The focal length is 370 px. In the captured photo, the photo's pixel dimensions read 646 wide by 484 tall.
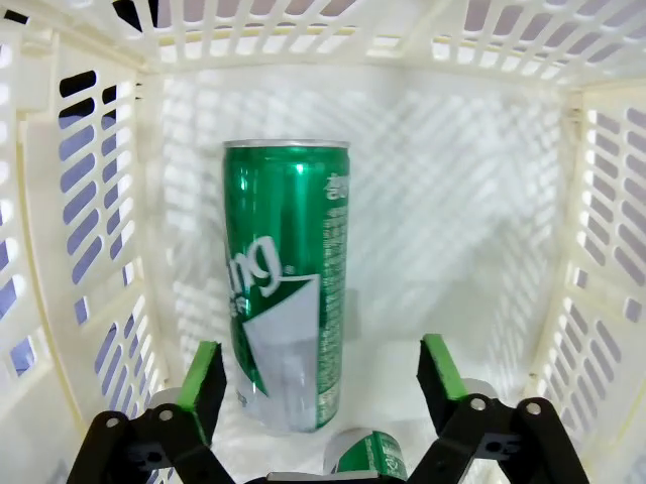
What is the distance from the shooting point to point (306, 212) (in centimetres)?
13.1

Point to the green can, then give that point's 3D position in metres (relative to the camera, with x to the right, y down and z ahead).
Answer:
(288,283), at (-0.013, 0.013, 0.138)

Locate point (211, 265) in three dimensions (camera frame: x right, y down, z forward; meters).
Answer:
(-0.057, 0.009, 0.184)

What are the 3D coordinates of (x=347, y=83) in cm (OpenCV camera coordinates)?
(1.2, -7.8, 16.1)

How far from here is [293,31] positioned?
124 mm

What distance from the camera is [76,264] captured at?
0.371 ft

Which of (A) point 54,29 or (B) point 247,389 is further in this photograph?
(B) point 247,389

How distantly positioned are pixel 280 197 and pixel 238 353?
0.075 m

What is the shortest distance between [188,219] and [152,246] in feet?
0.082

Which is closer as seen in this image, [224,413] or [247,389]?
[247,389]

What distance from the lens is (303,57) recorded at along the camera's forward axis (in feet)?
0.498

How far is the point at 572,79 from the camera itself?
0.458 feet

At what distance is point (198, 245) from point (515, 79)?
0.186m

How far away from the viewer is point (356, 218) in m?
0.179

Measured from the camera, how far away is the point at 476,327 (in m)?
0.199

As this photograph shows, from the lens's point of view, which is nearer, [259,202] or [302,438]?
[259,202]

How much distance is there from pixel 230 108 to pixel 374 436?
0.670 ft

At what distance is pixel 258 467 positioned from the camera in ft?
0.740
